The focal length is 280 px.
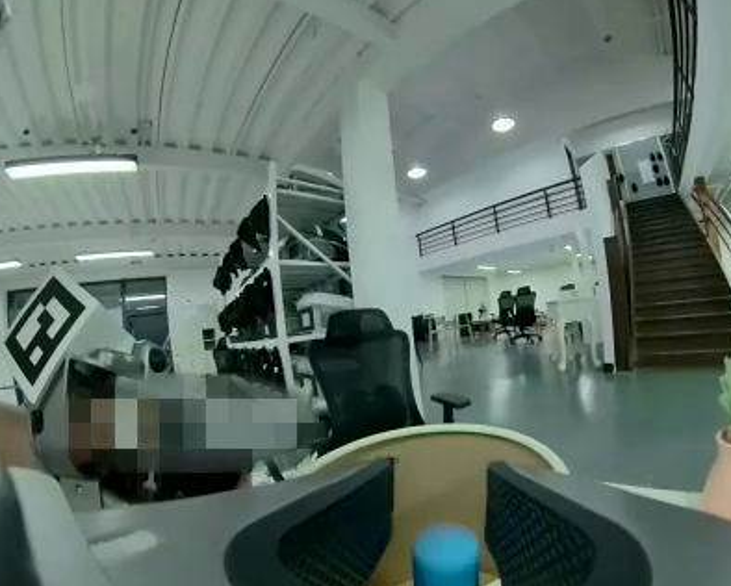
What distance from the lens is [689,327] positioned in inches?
60.19

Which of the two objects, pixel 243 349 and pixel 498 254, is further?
pixel 498 254

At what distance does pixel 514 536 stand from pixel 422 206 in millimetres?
7171

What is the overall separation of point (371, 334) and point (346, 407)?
0.380 m

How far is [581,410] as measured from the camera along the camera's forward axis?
146.7cm

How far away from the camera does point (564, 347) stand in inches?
89.28

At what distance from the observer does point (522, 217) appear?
5272 millimetres

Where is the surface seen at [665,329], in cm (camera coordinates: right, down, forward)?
(285.0, 27.8, 172.3)

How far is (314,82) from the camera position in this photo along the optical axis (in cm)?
192.6

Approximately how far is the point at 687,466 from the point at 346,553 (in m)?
1.666

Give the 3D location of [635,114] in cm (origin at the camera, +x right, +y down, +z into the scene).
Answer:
(469.8, -363.6, 328.9)

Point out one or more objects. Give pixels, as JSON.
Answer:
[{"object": "block", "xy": [446, 566]}]

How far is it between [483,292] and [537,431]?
14.380 feet

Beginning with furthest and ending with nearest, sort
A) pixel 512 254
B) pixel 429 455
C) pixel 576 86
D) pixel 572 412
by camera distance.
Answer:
pixel 512 254 > pixel 576 86 > pixel 572 412 > pixel 429 455

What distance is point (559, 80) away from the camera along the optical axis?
3.436m

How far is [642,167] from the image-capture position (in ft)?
12.240

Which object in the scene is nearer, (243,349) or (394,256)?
(394,256)

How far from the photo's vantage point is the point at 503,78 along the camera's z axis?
137.32 inches
